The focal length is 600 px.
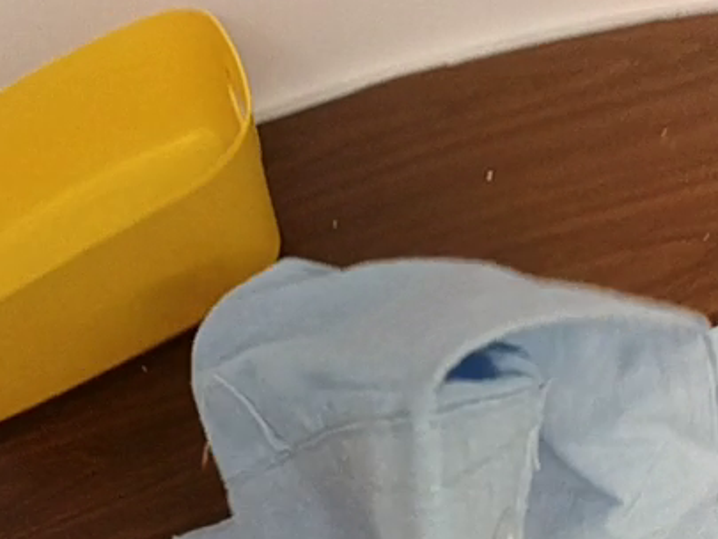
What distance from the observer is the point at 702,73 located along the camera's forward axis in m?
0.434

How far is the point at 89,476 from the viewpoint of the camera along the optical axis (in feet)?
1.083

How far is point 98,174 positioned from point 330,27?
223mm

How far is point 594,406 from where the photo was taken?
0.232 m

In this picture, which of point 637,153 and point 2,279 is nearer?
point 637,153

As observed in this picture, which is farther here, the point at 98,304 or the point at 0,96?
the point at 0,96

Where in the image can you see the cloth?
[444, 408]

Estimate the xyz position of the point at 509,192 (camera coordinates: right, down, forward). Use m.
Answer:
(0.101, -0.053, 0.391)

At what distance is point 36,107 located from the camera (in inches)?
16.13

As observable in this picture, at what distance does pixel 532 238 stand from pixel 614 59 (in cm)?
21.6

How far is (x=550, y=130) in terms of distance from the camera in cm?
41.9

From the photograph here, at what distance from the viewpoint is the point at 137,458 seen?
332mm

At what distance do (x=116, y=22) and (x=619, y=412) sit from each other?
423 mm

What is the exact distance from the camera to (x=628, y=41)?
47.0cm

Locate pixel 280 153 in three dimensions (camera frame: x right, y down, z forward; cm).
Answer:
(-6.1, -8.9, 45.4)

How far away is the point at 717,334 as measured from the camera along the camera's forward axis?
301 millimetres

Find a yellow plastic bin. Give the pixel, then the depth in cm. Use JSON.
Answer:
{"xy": [73, 213], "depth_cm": 45.1}

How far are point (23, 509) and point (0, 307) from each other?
0.150 meters
